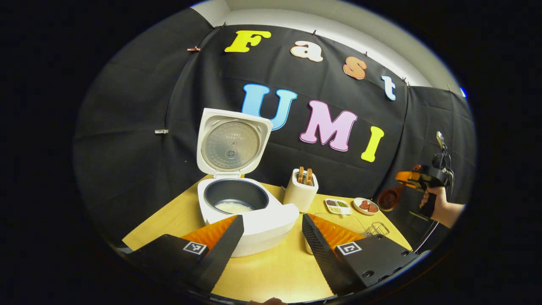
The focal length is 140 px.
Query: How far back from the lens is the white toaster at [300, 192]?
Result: I'd say 21.2 inches.
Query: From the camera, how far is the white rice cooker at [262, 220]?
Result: Close to 9.9 inches.
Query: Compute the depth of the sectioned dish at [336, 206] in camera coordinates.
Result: Close to 25.3 inches.
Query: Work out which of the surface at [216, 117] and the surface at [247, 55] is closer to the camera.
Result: It's the surface at [216, 117].
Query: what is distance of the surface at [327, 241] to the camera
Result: I'd say 3.3 inches.
